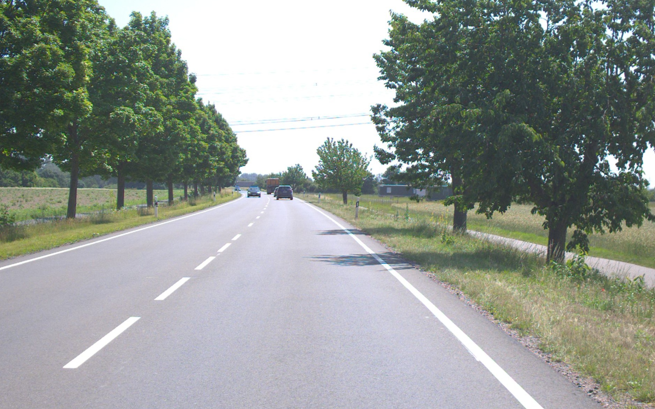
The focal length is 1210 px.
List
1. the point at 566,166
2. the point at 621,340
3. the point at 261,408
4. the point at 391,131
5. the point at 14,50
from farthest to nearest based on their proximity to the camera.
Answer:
the point at 391,131 → the point at 14,50 → the point at 566,166 → the point at 621,340 → the point at 261,408

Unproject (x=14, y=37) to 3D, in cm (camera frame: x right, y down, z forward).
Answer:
(-859, -455, 3309)

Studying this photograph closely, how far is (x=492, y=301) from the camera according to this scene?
16033 mm

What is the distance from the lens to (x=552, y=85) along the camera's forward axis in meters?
26.4

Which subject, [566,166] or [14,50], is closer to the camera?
[566,166]

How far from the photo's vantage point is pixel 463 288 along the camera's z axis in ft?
59.6

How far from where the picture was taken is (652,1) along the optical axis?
84.9ft

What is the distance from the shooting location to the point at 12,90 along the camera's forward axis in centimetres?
3222

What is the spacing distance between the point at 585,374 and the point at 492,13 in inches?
707

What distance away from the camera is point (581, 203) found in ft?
86.2

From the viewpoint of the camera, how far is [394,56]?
140 ft

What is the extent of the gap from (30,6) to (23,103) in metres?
3.16

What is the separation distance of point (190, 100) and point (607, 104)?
135ft

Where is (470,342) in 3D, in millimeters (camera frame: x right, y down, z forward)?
(1403, 1343, 11866)

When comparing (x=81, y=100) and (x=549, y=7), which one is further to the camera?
(x=81, y=100)

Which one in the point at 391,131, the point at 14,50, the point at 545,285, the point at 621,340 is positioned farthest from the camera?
the point at 391,131

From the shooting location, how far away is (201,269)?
21612 millimetres

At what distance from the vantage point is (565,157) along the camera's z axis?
23993 millimetres

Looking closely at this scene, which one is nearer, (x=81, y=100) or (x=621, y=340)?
(x=621, y=340)

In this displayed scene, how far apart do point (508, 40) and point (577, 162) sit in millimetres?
3207

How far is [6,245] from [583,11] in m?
14.3

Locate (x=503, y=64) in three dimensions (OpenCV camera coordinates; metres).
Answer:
(3.74, -2.95, 25.64)

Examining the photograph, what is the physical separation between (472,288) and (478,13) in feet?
33.0
